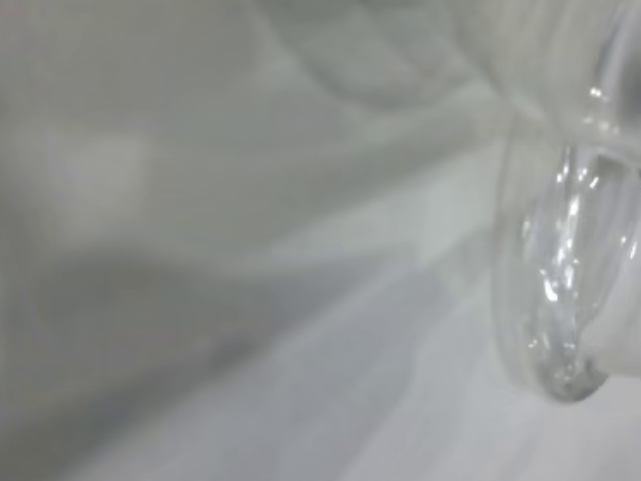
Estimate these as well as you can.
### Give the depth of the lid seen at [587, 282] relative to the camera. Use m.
About 0.226 m

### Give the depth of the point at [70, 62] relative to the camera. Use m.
About 0.089 m

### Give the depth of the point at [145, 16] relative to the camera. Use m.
About 0.095 m

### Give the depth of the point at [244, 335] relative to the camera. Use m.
About 0.121 m

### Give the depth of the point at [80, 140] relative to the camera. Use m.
About 0.092 m

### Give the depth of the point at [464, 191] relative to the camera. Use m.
About 0.162 m

